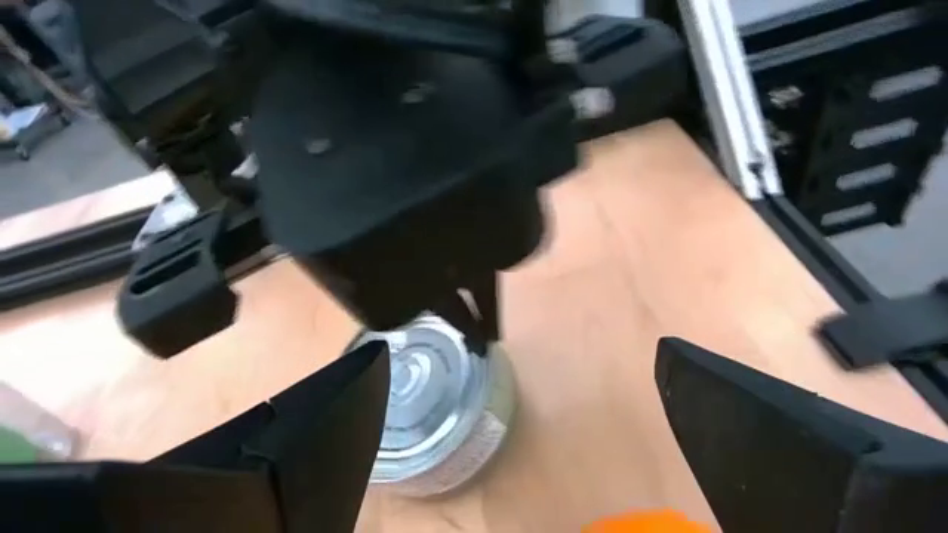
gripper pushed 10 cm where it points... still short of the can at (452,397)?
A. No
B. Yes

A.

How far do I shift left or right to line up with the can at (452,397) in cm? Roughly is fine.

Left by 2 cm

What vertical jog, in the end effector's frame, puts the fingertips in line with the can at (452,397)?
A. down by 5 cm
B. up by 5 cm

A.

